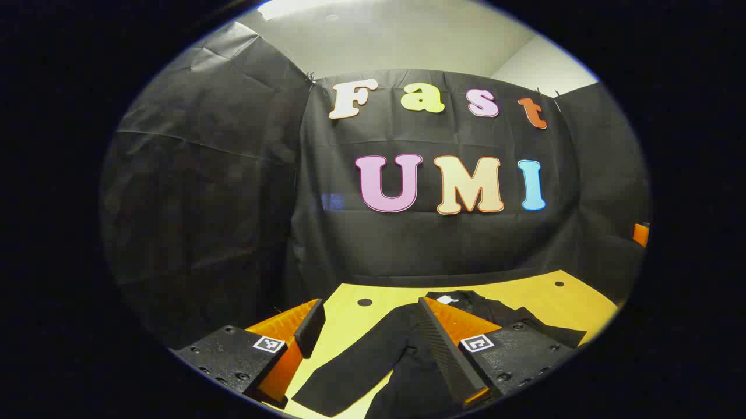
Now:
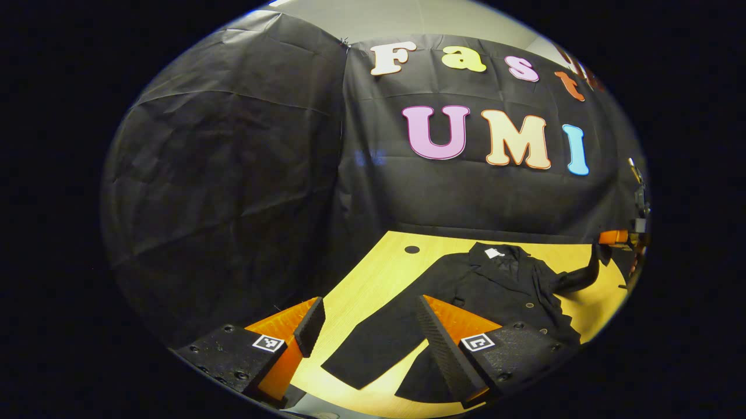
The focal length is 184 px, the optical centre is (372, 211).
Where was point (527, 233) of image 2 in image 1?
[483, 273]
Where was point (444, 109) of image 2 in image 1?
[397, 159]
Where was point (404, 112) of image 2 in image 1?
[358, 162]
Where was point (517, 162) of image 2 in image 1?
[469, 208]
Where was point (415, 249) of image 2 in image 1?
[368, 302]
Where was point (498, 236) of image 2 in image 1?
[452, 280]
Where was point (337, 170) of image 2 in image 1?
[290, 222]
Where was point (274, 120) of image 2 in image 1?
[225, 172]
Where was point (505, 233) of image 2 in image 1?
[459, 276]
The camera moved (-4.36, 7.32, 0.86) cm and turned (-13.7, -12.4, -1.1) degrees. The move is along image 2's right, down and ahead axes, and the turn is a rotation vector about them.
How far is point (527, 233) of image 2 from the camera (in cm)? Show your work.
Same point in image 1: (483, 273)
Lens distortion: too large to triangulate
Depth by eye: about 59.8 cm
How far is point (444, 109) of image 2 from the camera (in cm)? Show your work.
Same point in image 1: (397, 159)
Lens distortion: too large to triangulate
Depth by eye: about 67.3 cm
